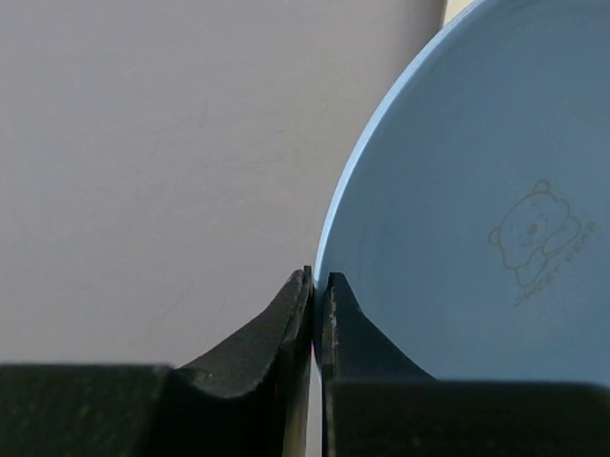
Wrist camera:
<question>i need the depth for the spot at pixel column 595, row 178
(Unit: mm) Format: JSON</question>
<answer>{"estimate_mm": 174}</answer>
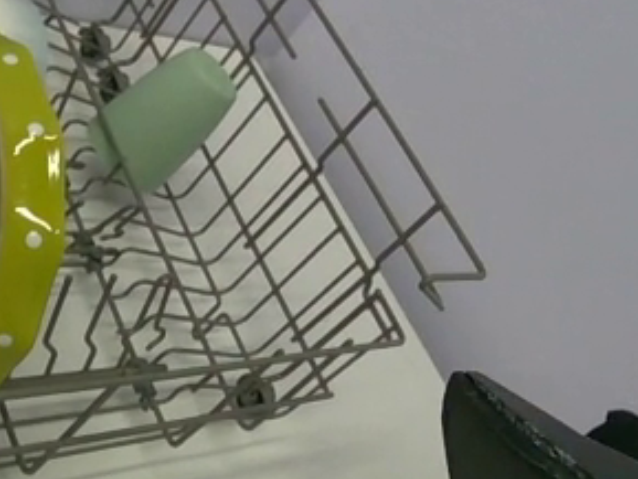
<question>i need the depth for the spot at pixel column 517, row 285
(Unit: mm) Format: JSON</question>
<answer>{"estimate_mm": 899}</answer>
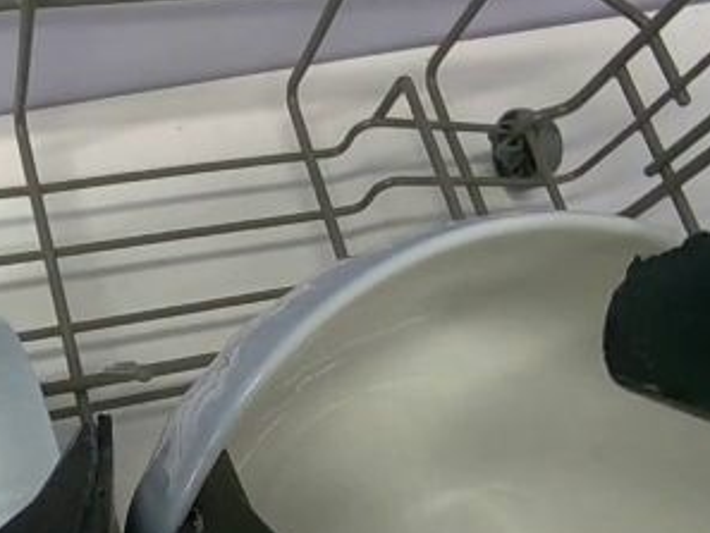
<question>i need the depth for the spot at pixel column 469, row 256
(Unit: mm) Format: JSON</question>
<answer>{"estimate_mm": 142}</answer>
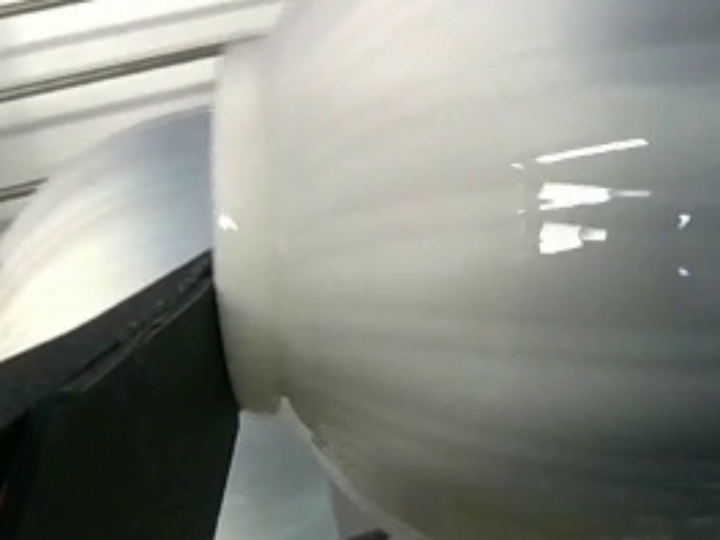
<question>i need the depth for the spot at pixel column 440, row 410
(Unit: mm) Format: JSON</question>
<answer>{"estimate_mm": 111}</answer>
